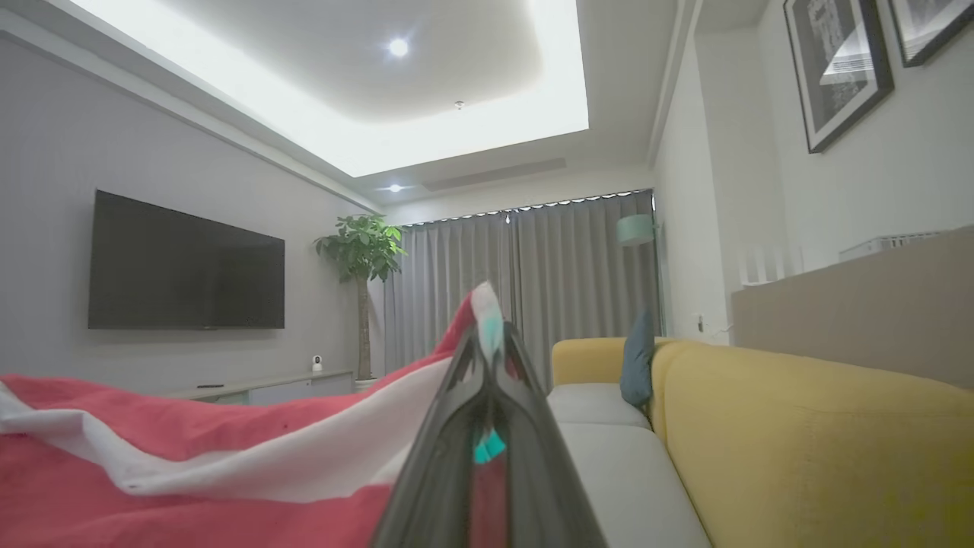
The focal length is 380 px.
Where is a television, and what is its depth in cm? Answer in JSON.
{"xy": [187, 271], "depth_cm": 229.9}
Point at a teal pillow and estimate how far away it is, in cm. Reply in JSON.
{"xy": [641, 341], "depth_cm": 184.1}
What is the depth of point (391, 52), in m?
2.263
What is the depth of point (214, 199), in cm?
259.2
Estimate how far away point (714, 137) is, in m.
1.727
